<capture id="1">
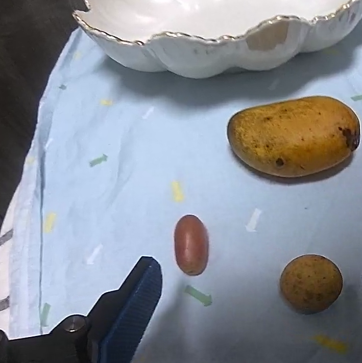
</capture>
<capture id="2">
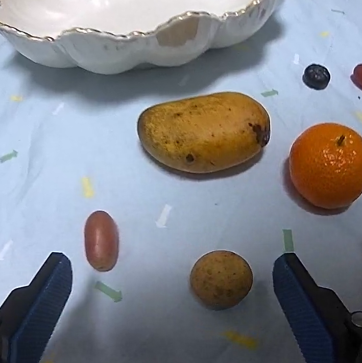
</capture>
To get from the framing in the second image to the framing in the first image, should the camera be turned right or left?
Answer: Left.
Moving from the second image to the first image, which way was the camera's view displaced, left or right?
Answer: Left.
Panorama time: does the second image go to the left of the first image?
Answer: No.
